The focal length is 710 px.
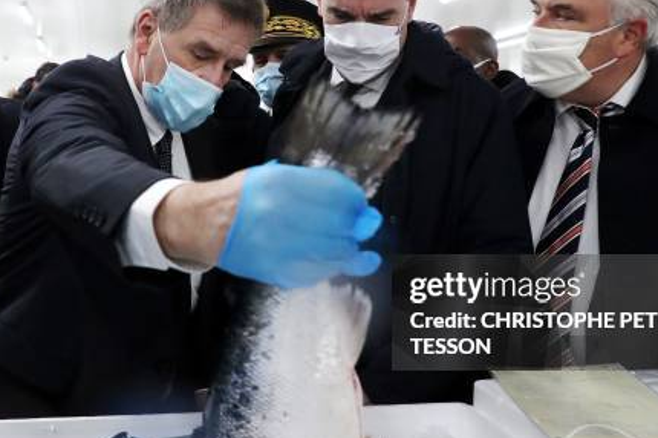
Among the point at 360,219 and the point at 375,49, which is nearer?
the point at 360,219

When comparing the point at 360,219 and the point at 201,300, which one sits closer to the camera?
the point at 360,219

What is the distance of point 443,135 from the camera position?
1456mm

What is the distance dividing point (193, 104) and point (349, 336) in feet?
2.39

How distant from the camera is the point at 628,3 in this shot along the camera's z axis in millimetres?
1696

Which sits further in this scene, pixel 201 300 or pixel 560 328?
pixel 560 328

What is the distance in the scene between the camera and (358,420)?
752mm

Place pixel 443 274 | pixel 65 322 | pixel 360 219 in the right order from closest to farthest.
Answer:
pixel 360 219 → pixel 65 322 → pixel 443 274

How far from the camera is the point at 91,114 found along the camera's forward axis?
105 cm

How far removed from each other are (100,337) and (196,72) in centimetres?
52

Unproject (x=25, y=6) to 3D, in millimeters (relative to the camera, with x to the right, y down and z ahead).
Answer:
(-4850, -3383, 11112)

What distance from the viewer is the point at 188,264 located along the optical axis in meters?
0.70

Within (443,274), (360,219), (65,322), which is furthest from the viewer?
(443,274)

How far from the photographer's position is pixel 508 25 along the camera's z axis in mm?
12324

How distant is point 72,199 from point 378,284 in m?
0.57

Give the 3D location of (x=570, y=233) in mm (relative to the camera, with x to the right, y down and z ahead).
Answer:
(529, 32, 1573)

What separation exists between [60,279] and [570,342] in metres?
1.03

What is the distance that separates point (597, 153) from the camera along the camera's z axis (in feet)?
5.31

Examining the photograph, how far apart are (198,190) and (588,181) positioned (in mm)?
1177

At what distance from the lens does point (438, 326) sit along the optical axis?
1.28m

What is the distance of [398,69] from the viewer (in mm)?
1550

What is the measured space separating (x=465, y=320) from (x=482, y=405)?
33cm

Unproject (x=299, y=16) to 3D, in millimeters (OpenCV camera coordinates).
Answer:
(-106, -716, 2487)
